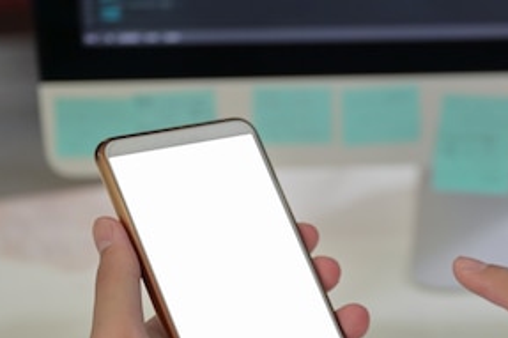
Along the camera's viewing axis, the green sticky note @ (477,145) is 1.32 m out.
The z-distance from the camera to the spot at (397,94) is 1.29 m.
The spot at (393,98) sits 1.29 m from the camera.
